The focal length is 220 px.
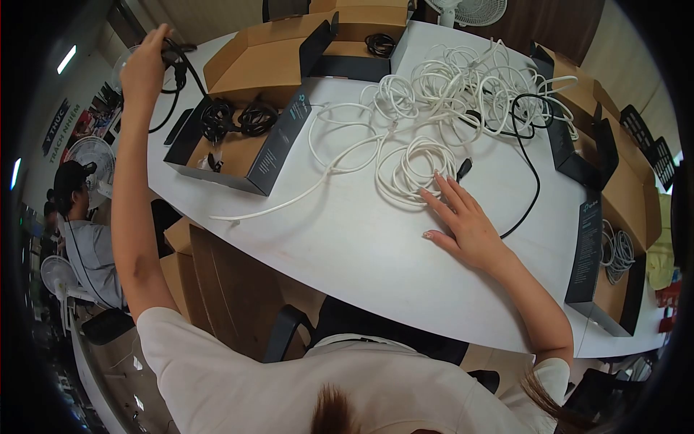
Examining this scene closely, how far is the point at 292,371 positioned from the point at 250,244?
243mm

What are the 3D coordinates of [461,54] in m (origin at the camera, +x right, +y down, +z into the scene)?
(0.283, -0.411, 0.398)

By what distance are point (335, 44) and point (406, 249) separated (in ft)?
2.024

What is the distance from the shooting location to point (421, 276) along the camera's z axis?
0.307 metres

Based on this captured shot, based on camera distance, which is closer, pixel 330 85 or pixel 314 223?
pixel 314 223

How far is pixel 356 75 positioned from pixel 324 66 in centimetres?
9.5

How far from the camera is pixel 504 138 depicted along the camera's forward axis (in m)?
0.373

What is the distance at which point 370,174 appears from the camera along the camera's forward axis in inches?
15.13

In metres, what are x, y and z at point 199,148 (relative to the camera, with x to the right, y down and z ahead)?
(-0.410, -0.181, 0.478)

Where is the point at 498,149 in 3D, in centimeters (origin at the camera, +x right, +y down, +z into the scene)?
(30.5, -13.6, 36.8)

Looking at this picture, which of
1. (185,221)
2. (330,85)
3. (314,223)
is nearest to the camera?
(314,223)

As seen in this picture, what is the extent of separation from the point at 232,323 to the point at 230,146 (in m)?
0.528

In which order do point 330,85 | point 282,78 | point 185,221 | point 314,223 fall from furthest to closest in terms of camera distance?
point 185,221 → point 330,85 → point 282,78 → point 314,223

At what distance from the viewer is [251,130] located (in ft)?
1.519

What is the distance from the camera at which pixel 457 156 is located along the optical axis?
378mm

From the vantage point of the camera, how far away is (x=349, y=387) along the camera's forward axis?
0.168 m

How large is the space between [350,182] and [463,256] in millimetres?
225

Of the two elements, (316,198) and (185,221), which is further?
(185,221)

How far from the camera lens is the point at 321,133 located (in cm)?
43.1

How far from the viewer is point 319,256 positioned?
34.3cm

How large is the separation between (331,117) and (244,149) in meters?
0.215

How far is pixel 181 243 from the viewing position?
66.4cm
